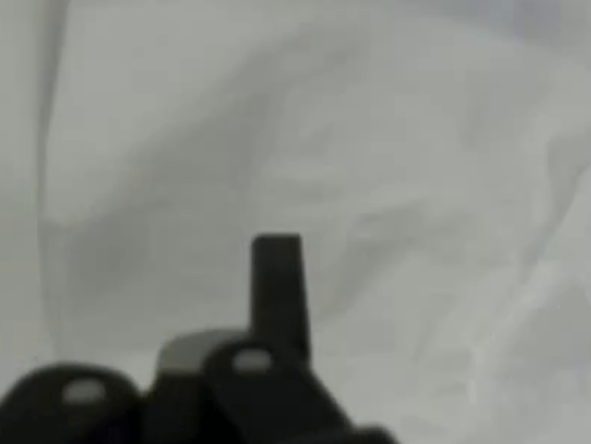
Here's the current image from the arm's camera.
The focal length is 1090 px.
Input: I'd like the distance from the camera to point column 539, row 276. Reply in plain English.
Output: The camera is 315 mm from point column 539, row 276.
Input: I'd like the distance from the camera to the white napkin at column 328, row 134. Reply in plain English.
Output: The camera is 243 mm from the white napkin at column 328, row 134.
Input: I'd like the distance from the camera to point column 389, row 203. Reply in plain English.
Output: The camera is 268 mm from point column 389, row 203.
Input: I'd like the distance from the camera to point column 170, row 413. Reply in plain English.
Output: The camera is 123 mm from point column 170, row 413.
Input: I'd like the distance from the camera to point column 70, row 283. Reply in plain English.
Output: The camera is 243 mm from point column 70, row 283.
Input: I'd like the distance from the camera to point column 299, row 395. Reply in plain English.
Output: The camera is 119 mm from point column 299, row 395.
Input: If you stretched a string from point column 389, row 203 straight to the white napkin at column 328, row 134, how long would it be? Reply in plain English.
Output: Roughly 33 mm.
